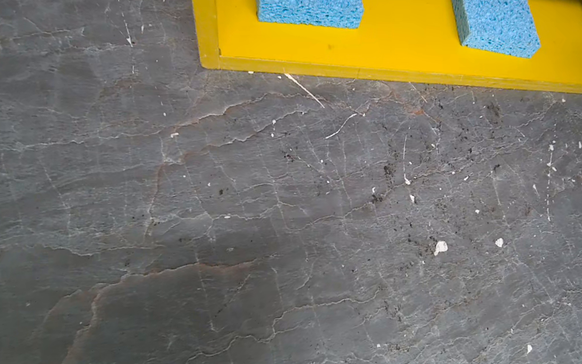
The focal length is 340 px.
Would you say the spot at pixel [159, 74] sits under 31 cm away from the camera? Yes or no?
Yes.
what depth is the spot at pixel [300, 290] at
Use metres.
0.201 m.
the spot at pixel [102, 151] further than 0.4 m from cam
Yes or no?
No.
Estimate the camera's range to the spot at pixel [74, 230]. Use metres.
0.199 m.
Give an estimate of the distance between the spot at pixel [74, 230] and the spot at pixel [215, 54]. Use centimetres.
12.8 cm.
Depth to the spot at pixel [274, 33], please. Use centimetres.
25.3 cm.
